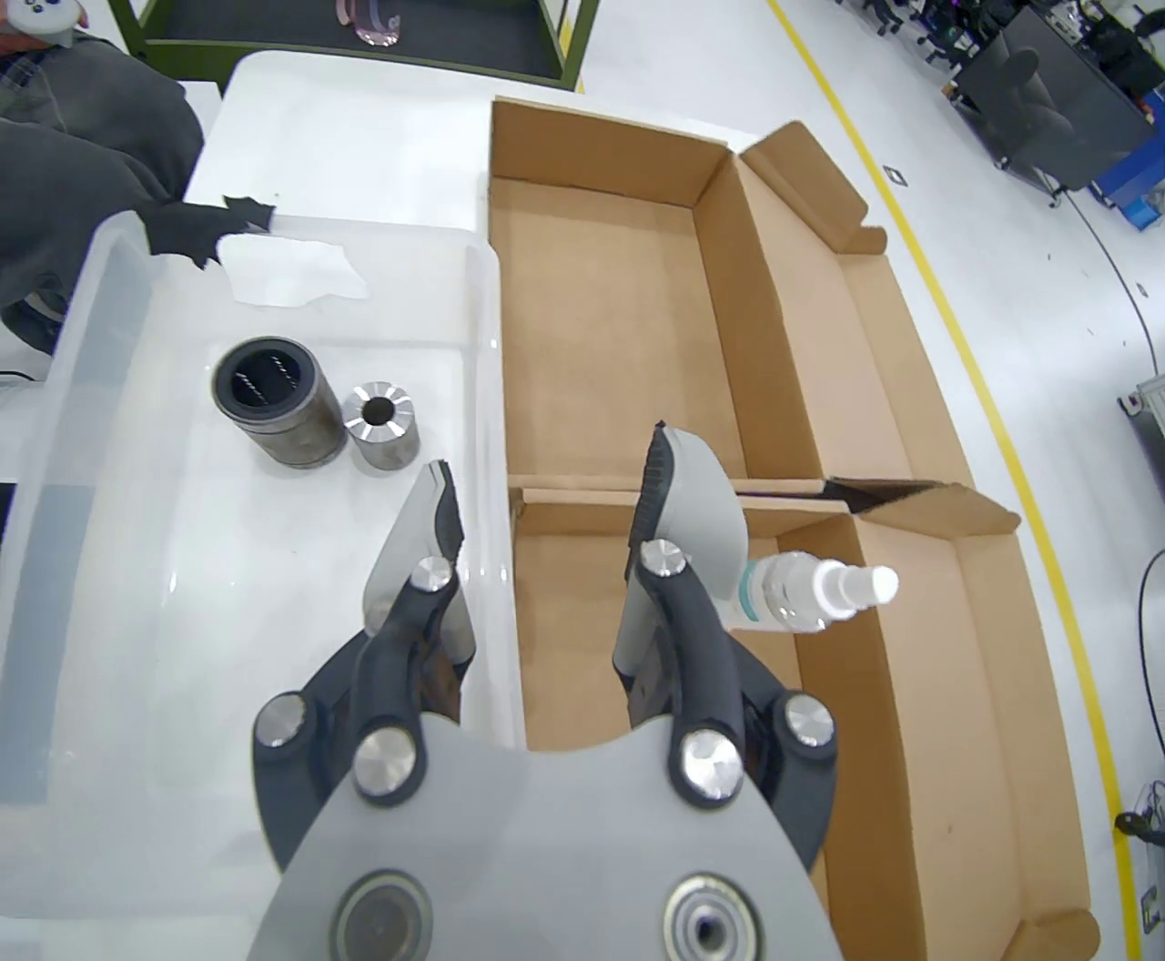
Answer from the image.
Prompt: After the wrist spins the camera half a turn around its viewing axis, where would the spray bottle at column 811, row 598 be relative to the shorter silver collar: left or right?
(A) left
(B) right
Response: A

Prompt: Moving sideways, through which edge could the spray bottle at column 811, row 598 leave the frame after the shorter trip: right or left?
(A) right
(B) left
Response: A

